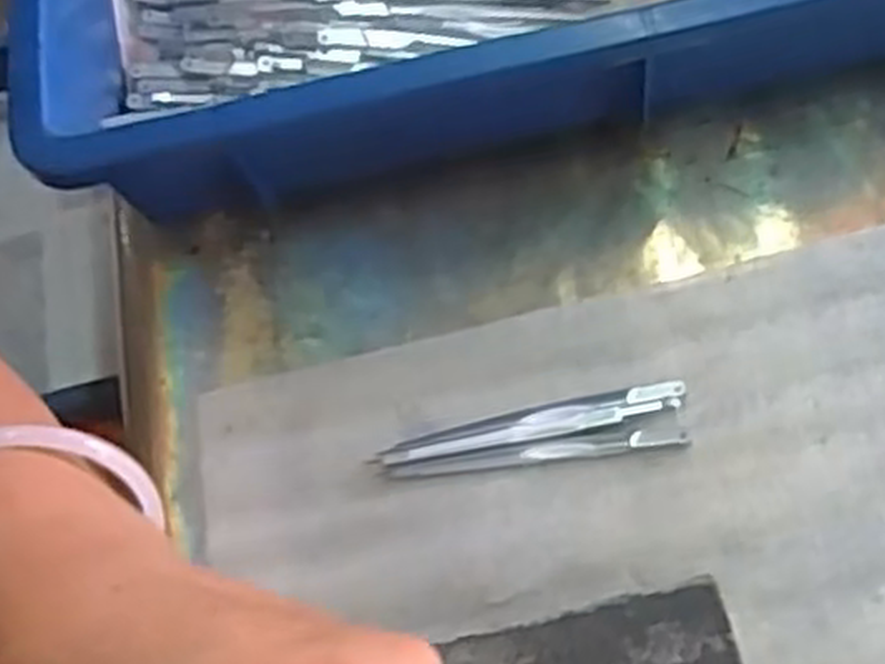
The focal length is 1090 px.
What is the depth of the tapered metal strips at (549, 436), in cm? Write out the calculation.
Endpoints: (379, 455), (684, 416)
True span ≈ 10.7 cm
Span in pixels = √((684 - 379)² + (455 - 416)²) = 307 px
Distance from the camera = focal length · true span / span in pixels = 1090 · 10.7 / 307 = 38.0 cm
